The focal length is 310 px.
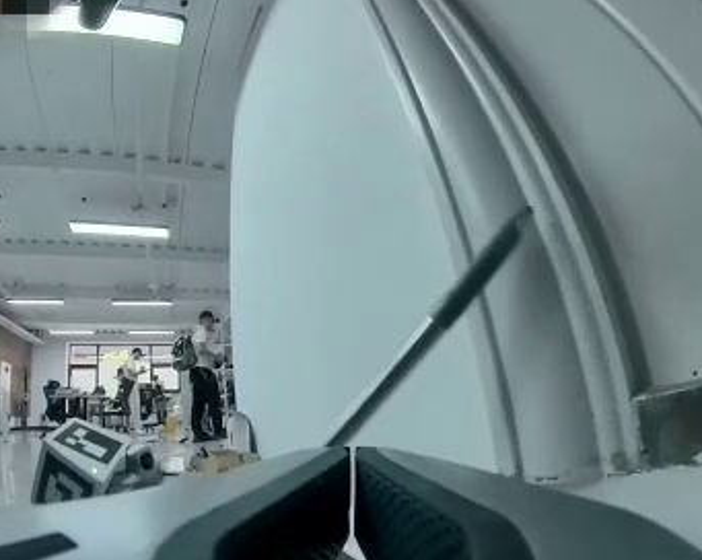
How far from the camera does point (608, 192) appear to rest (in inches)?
8.50

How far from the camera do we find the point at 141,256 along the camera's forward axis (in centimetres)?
441.3

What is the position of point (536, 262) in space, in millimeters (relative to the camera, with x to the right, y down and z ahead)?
(161, -16, 246)

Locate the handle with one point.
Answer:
[433,320]

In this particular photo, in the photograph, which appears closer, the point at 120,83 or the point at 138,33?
the point at 138,33

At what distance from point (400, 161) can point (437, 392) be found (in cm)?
33.7

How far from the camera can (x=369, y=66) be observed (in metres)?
0.543

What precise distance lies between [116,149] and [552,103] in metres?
3.842

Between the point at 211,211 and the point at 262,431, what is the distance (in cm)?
363.6

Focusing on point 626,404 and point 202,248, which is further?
point 202,248

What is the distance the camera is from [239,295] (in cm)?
152.1

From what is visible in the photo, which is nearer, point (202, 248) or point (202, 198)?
point (202, 198)

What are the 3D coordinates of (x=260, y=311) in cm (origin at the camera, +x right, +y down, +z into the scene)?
(-34.1, 12.0, 114.5)

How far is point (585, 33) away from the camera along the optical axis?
223 millimetres

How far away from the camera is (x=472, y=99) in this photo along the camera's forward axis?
31.7cm

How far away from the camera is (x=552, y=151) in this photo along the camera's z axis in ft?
0.845

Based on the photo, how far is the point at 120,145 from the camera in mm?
2702

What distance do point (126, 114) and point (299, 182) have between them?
284.6cm
